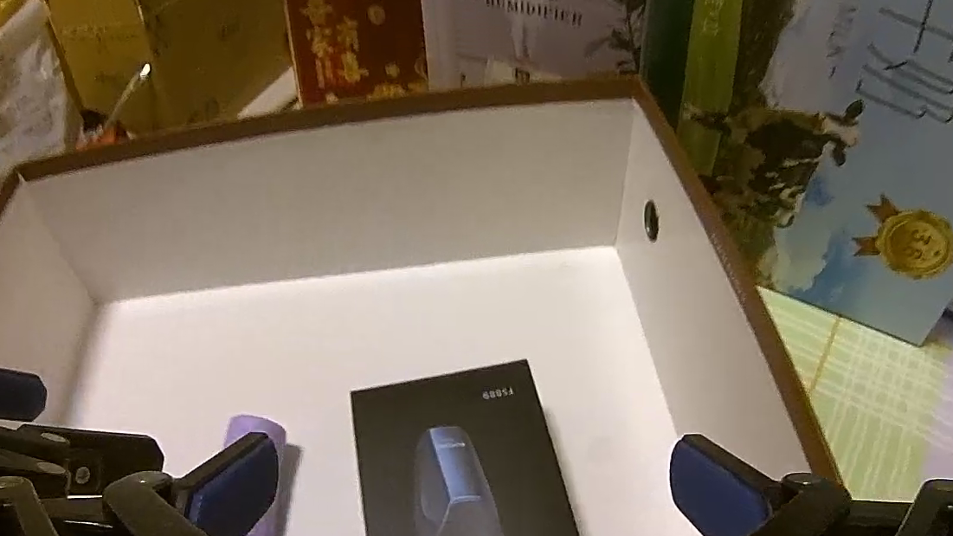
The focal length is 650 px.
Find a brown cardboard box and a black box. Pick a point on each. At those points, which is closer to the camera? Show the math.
Brown cardboard box: at (189, 1), depth ≈ 93.0 cm
Black box: at (464, 497), depth ≈ 23.8 cm
Comparison: 23.8 < 93.0
Closer to the camera: black box
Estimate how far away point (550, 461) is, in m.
0.247
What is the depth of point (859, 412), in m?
0.299
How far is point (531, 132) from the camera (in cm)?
31.7
